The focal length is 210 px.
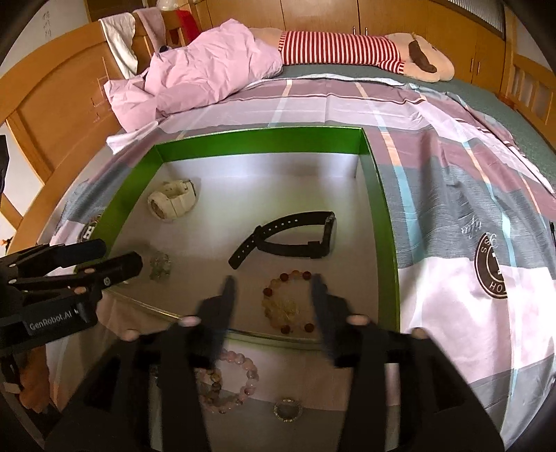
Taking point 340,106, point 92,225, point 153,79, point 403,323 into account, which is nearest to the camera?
point 403,323

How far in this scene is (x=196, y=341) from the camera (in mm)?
68

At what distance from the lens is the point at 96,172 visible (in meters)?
0.347

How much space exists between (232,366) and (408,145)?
0.381 m

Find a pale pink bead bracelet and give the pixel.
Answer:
(240, 377)

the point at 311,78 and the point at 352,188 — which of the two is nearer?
the point at 352,188

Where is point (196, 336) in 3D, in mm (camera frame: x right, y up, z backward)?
(-30, -42, -70)

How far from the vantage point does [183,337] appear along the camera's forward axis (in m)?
0.065

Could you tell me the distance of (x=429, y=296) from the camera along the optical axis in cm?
14.8

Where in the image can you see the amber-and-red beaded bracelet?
(287, 303)

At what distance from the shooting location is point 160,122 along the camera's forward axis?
0.434m

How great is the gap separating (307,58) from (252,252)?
2.853 ft

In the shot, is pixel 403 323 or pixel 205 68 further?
pixel 205 68

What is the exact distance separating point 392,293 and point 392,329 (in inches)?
0.84

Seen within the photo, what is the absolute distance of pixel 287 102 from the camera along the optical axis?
1.426 feet

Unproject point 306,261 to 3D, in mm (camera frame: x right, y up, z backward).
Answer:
(29, -33, -196)

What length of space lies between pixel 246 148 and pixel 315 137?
8.2 cm

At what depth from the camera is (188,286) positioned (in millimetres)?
197

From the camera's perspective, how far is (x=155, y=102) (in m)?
0.401
